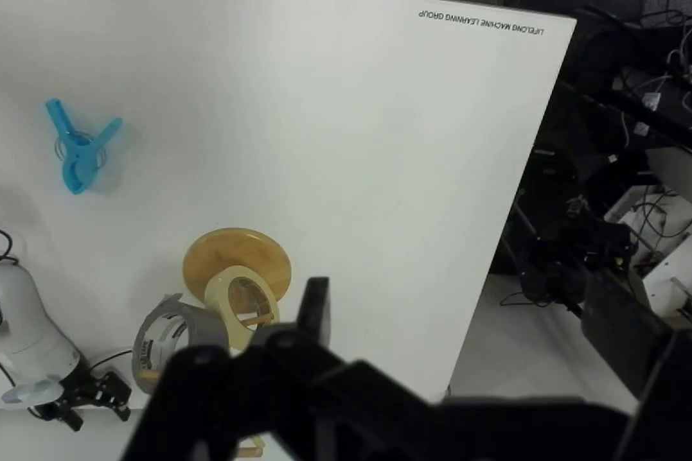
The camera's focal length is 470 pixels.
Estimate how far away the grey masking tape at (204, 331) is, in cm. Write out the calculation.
Real size ≈ 10.5 cm
Opposite edges: (132, 359), (215, 311)
Size in the image = √((215 - 132)² + (359 - 311)²) = 96 px
Depth = focal length · real size / size in the image = 470 · 10.5 / 96 = 51.4 cm
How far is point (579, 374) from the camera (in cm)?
117.2
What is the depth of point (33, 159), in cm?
61.2
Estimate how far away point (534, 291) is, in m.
1.239
